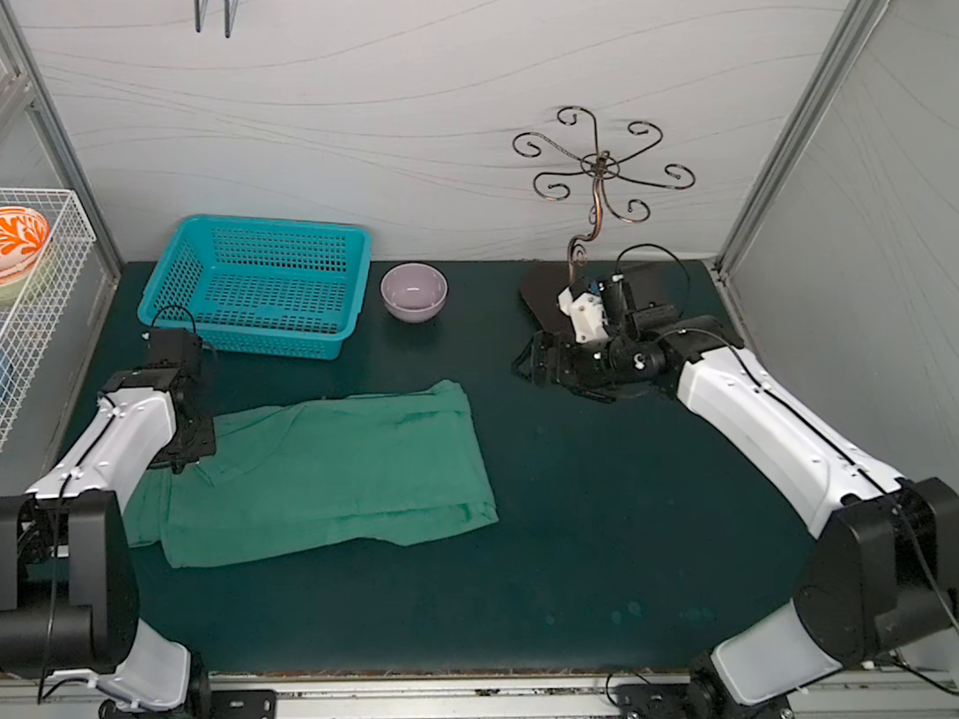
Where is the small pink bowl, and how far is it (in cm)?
(413, 292), 114.5 cm
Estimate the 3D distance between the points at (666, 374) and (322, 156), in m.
0.688
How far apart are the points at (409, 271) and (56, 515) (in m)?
0.752
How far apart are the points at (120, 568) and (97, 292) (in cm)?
86.5
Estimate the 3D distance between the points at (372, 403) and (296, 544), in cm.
23.7
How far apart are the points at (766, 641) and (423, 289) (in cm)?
72.0
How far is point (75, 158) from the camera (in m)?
1.062
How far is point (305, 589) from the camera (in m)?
0.872
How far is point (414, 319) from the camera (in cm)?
112.3
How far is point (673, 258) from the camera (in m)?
0.692
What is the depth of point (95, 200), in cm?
113.3
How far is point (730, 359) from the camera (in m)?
0.565
